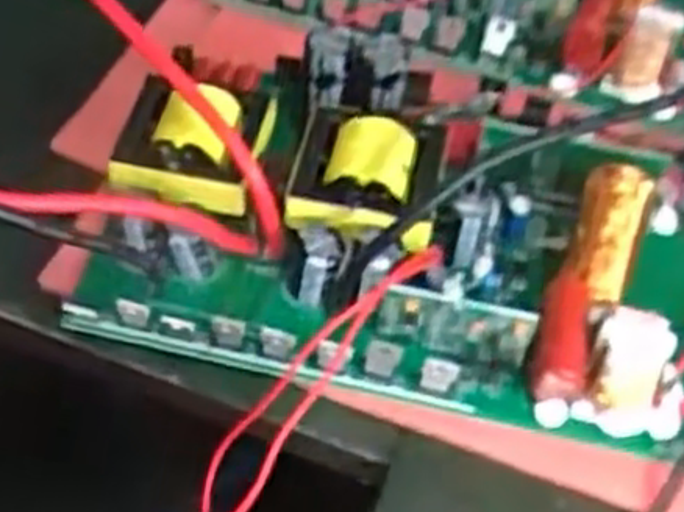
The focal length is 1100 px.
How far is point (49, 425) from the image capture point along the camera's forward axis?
26.81 inches

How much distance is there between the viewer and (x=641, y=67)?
0.462 metres

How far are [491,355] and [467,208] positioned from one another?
0.168ft

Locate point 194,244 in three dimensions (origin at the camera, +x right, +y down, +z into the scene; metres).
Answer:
(-0.047, -0.004, 0.348)

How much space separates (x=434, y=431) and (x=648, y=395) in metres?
0.066

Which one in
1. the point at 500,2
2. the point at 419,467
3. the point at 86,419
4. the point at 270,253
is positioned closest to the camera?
the point at 419,467

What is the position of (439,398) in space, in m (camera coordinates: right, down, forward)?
(0.030, 0.045, 0.350)

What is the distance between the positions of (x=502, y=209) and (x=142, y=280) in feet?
0.425

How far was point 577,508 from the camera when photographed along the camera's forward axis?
339 mm

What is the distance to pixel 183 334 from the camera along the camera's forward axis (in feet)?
1.144

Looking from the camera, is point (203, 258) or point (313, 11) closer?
point (203, 258)

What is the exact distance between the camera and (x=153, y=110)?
388 mm

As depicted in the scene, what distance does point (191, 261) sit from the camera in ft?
1.170

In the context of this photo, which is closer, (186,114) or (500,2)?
(186,114)

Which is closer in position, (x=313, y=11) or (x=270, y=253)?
(x=270, y=253)

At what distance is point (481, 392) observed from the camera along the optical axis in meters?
0.353

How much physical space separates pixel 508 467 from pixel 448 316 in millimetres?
50

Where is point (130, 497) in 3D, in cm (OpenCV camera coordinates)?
(-14.3, 16.3, 73.2)

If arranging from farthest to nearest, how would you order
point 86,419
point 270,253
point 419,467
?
point 86,419, point 270,253, point 419,467

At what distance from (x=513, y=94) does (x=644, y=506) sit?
0.544 ft

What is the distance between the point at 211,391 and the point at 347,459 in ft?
0.160

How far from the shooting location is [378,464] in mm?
348

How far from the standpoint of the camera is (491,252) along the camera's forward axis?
0.390 meters
